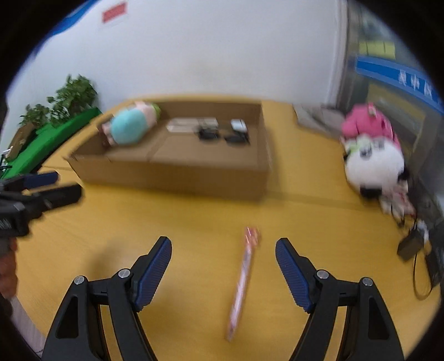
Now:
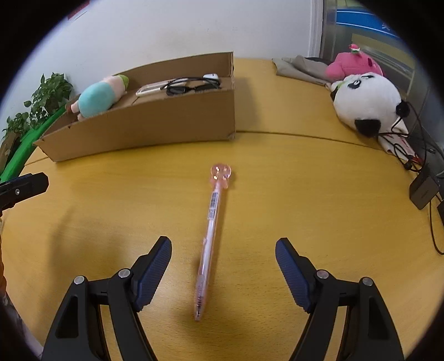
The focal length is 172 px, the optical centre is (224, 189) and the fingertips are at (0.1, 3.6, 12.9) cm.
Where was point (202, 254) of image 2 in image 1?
[234, 295]
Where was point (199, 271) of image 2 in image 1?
[232, 306]
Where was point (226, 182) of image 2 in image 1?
[255, 242]
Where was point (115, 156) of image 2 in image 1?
[148, 195]
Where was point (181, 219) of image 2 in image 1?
[217, 267]
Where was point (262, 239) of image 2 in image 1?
[280, 285]
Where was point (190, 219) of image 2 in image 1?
[224, 268]
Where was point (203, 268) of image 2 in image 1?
[235, 305]
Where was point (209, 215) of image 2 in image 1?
[242, 267]
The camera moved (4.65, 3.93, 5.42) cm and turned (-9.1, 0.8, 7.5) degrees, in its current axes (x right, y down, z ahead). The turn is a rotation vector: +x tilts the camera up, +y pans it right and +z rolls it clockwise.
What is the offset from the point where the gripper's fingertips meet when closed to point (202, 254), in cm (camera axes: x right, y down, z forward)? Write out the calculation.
Match in image 1: (234, 295)
Lens distortion: too large to triangulate
Estimated depth ≈ 14.4 cm
Right of the camera ≈ -1.9 cm
Down from the camera ≈ 5.8 cm
Offset = (right, down, depth) − fingertips = (-1.9, 5.8, 14.4) − (0.1, 3.6, 12.9) = (-2.0, 2.2, 1.5) cm
Is that point where the fingertips would close? no
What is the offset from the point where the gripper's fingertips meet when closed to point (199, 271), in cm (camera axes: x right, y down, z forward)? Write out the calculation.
Match in image 1: (232, 306)
Lens distortion: too large to triangulate
Estimated depth ≈ 13.6 cm
Right of the camera ≈ -2.1 cm
Down from the camera ≈ 7.1 cm
Offset = (right, down, depth) − fingertips = (-2.1, 7.1, 13.6) − (0.1, 3.6, 12.9) = (-2.2, 3.5, 0.7) cm
Is that point where the fingertips would close? no
